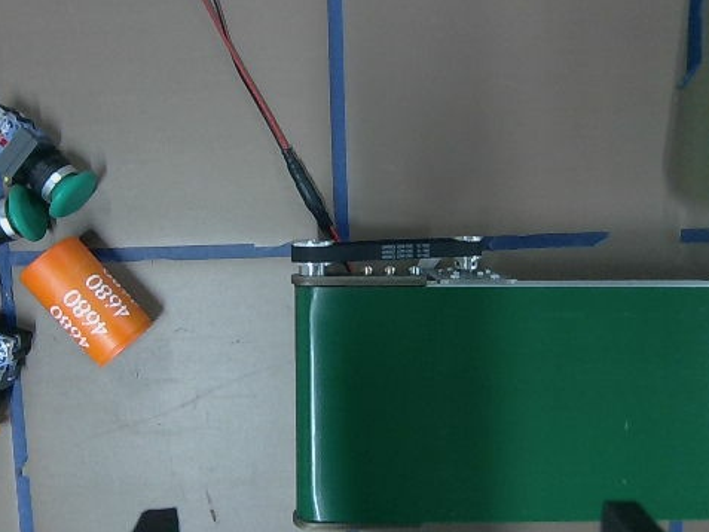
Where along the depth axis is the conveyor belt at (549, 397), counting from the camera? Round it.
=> Depth: 17 in.
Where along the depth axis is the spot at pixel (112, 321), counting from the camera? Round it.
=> Depth: 18 in.
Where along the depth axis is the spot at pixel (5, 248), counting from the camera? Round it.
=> Depth: 19 in.
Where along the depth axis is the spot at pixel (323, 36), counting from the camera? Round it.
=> Depth: 19 in.
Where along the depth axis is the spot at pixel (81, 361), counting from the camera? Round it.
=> Depth: 19 in.
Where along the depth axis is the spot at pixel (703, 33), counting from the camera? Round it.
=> Depth: 19 in.
